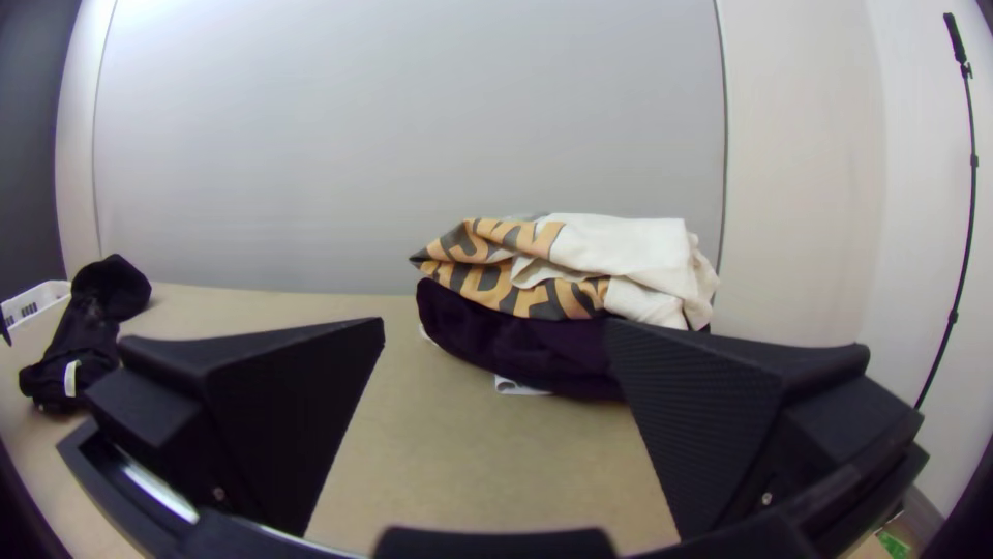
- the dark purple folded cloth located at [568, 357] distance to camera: 285 mm
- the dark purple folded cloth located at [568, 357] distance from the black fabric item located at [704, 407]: 239 mm
